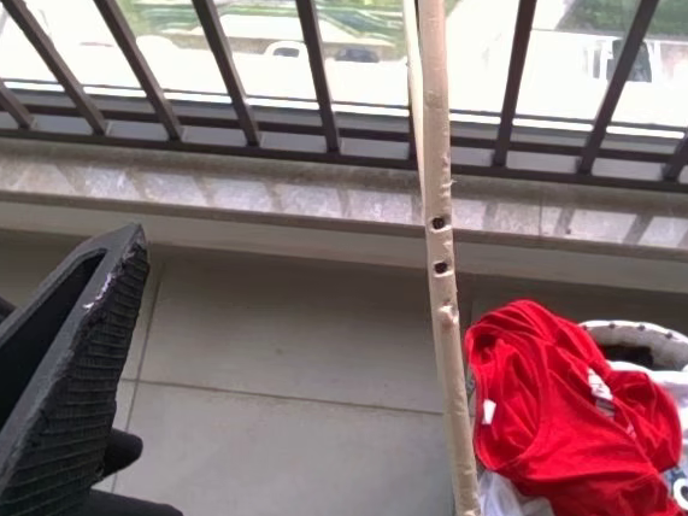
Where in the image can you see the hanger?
(444,322)

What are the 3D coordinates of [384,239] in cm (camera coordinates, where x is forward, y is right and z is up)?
(129.3, 6.7, 3.0)

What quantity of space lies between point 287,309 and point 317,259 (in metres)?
0.111

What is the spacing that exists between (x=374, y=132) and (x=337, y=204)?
0.126m

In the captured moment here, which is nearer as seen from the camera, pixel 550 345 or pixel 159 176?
pixel 550 345

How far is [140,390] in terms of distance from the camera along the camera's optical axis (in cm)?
144.0

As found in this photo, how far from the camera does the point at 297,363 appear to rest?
56.41 inches

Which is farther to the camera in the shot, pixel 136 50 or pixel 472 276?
pixel 472 276

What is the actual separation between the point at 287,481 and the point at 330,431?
0.379 feet

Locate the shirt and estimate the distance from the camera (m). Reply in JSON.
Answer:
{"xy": [575, 440], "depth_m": 0.955}

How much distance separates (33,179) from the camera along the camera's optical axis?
4.316 ft

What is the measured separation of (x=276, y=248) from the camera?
141.0 centimetres

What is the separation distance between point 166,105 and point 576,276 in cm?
72.9

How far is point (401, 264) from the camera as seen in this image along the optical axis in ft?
4.567

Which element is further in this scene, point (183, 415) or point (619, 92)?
point (183, 415)

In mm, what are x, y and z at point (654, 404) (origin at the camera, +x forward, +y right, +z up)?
(995, 401, -190)

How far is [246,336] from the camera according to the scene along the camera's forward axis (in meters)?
1.456

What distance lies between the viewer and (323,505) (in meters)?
1.346

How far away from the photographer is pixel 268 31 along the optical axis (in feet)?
3.369
